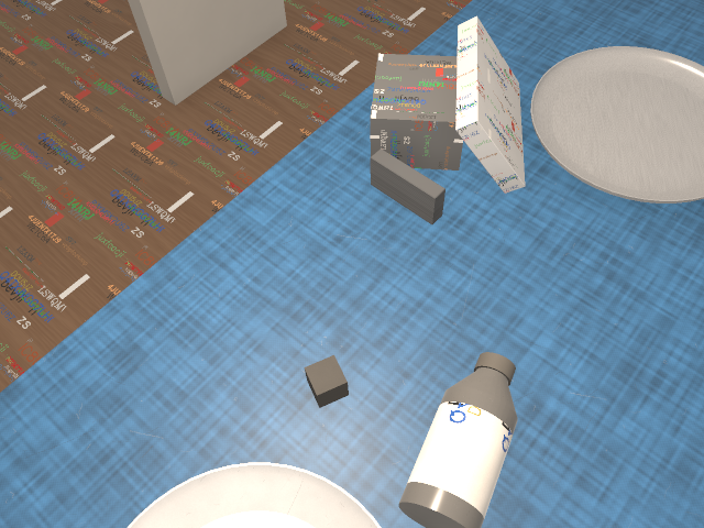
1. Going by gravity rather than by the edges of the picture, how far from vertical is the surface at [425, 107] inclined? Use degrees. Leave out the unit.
90
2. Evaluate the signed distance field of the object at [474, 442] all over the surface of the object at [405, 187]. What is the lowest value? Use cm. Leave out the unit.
15.7
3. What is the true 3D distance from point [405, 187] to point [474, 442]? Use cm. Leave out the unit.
26.2
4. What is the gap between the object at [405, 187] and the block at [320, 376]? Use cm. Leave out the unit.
17.6
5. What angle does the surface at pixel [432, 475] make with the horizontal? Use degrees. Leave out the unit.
28
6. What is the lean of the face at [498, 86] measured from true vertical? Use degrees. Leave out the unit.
34
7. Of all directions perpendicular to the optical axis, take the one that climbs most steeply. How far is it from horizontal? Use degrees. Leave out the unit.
34
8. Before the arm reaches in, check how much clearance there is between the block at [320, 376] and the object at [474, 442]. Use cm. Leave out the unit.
7.4
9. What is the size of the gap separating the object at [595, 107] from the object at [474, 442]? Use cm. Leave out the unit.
22.3
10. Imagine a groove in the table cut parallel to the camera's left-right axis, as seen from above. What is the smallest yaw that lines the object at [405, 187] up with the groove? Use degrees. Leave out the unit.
42
